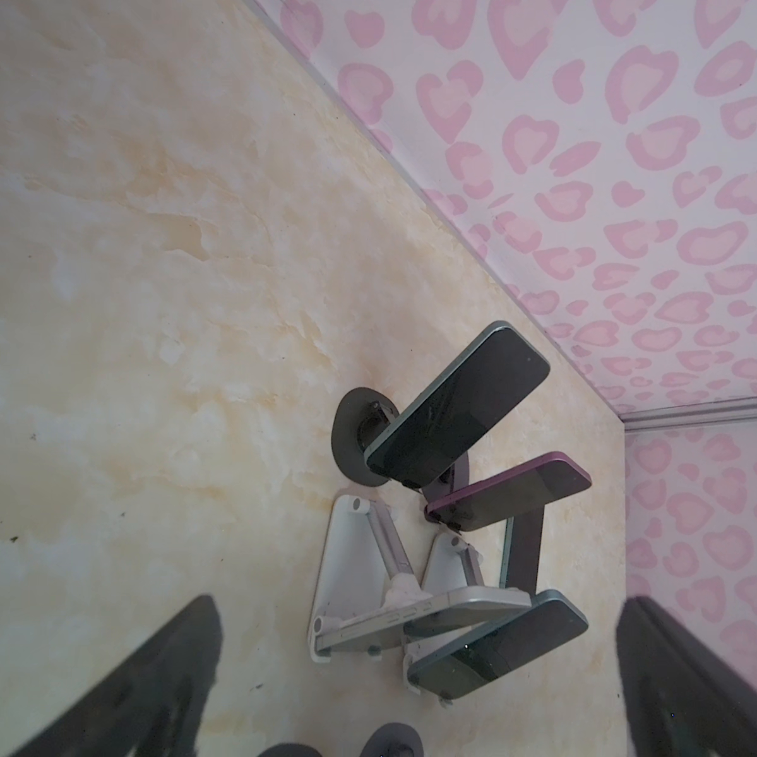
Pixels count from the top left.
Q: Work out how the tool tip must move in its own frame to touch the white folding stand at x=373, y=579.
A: 3.6 cm to the left, 22.4 cm down, 19.6 cm forward
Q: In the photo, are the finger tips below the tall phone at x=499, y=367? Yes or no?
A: yes
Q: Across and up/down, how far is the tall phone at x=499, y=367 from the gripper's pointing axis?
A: 6.1 cm to the right, 3.9 cm down
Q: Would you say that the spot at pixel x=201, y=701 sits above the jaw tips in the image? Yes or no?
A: no
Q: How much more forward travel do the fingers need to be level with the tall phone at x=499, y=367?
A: about 20.9 cm
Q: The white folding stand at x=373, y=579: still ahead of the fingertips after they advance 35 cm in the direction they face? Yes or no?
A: no
